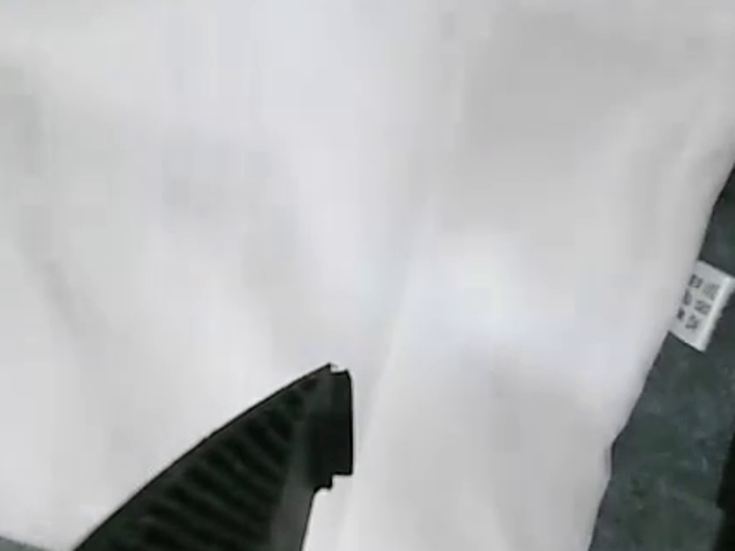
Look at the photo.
**Estimate how far from the lens the white shirt @ (324, 167) is. In cm, please.**
Approx. 16.6 centimeters

**The spot at (565, 212) vs the spot at (49, 498), which is nearer the lens?**
The spot at (565, 212)

**Please report the distance between the lens and the spot at (562, 272). In cm, please.**
Approx. 16.2 centimeters

**Quick check: how far is the spot at (49, 498) from the spot at (672, 109) (cm)?**
Approx. 17.2 centimeters

